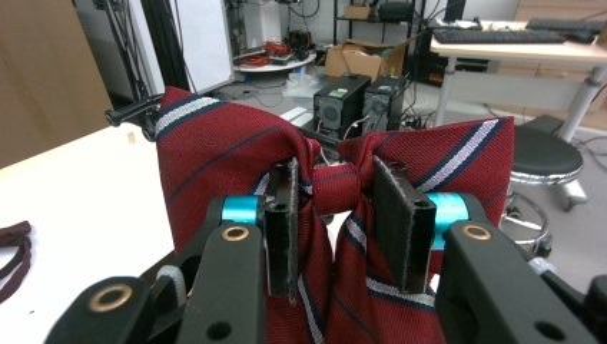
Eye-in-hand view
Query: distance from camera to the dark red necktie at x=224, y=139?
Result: About 10 cm.
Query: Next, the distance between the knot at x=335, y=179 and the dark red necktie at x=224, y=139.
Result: About 4 cm.
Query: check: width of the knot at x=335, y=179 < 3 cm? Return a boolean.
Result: True
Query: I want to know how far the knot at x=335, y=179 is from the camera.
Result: About 10 cm.
